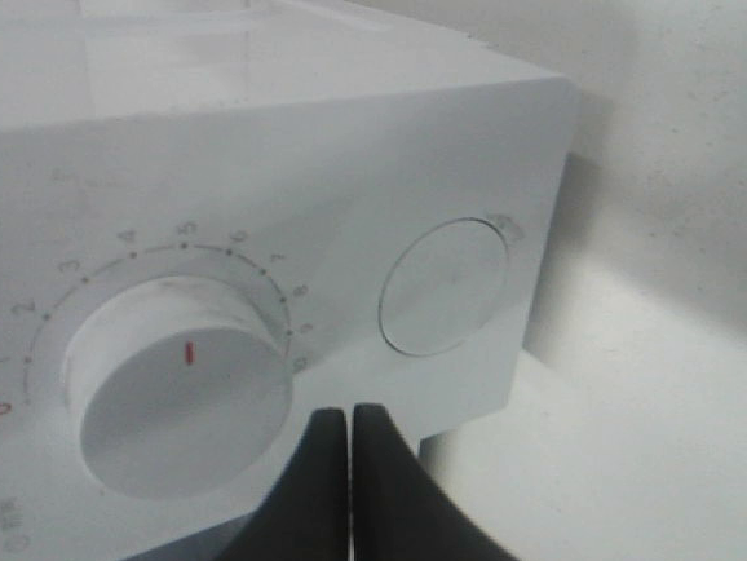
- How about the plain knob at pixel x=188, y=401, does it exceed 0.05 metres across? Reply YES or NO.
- NO
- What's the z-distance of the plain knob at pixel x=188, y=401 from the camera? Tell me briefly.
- Measured from the camera, the plain knob at pixel x=188, y=401 is 10.4 centimetres away.
